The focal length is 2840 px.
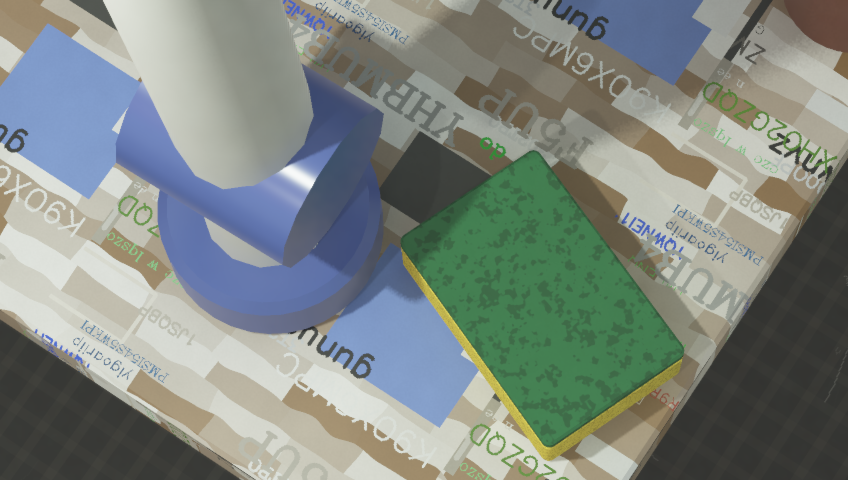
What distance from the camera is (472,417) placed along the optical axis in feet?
3.50

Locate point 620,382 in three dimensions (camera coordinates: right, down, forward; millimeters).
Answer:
(72, 52, 1036)

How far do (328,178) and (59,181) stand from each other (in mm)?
175

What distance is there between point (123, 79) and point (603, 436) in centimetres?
23.3

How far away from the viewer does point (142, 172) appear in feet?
3.19

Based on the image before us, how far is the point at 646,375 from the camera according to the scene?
1.04 meters

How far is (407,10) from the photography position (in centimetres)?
111.2

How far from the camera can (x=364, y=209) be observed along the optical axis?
3.454ft

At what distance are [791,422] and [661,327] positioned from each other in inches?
27.18

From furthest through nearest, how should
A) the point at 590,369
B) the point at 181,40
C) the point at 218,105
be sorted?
the point at 590,369
the point at 218,105
the point at 181,40

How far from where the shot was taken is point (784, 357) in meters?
1.73

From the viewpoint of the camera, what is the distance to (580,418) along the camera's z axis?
1.03 meters

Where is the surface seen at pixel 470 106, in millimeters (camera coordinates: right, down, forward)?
(18, -52, 1100)

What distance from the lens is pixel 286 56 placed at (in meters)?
0.87

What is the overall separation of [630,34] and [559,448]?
0.17 m

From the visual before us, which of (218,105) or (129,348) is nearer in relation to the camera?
(218,105)

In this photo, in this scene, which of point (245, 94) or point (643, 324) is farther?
point (643, 324)

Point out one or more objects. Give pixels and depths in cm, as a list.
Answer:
- sponge (541, 305): 104.5 cm
